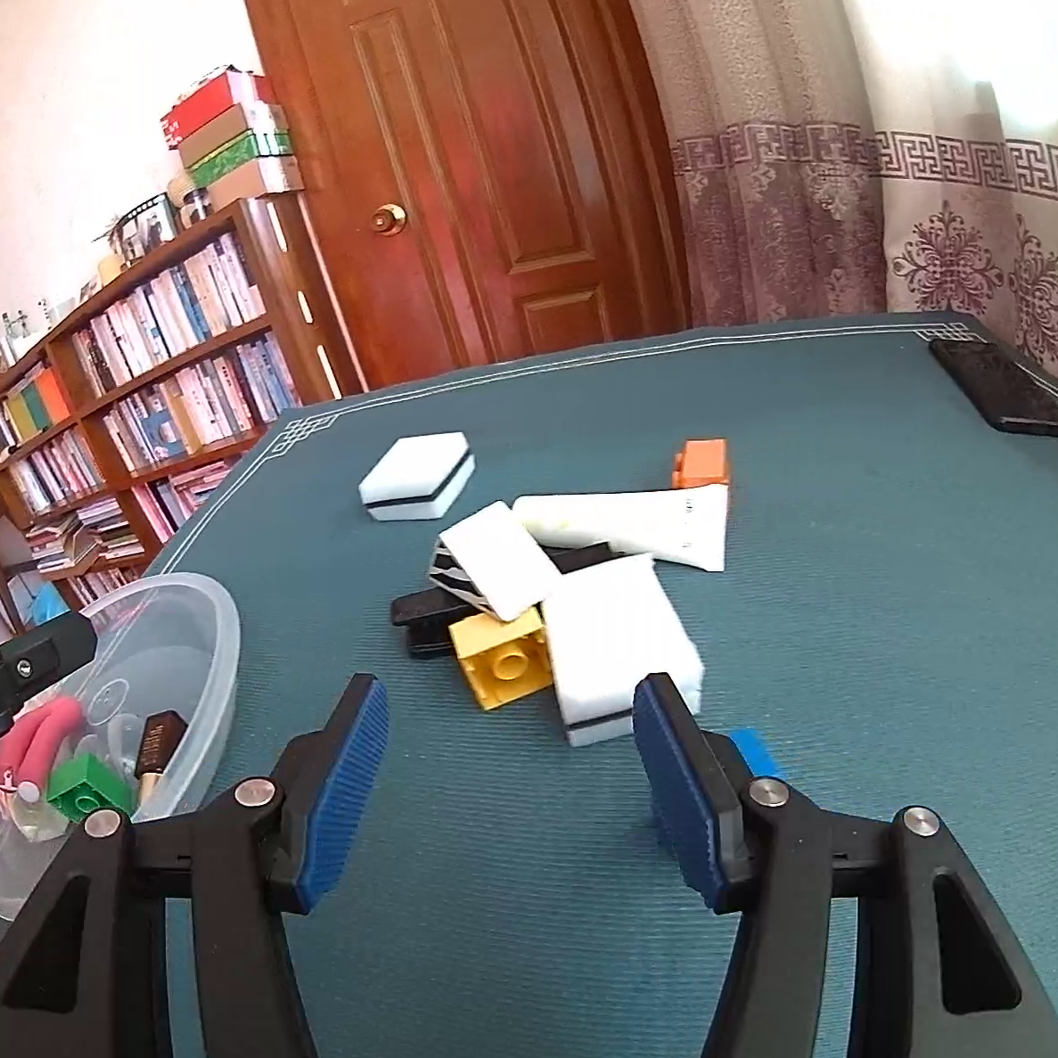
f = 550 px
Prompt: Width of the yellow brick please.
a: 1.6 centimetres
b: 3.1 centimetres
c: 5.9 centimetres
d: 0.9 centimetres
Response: b

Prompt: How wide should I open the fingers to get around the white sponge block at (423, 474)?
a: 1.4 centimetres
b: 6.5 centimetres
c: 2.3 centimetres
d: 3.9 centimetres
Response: b

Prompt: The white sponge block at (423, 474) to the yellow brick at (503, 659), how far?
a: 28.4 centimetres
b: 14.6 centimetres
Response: b

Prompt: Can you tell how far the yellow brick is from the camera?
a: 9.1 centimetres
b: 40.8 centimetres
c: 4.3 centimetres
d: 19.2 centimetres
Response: d

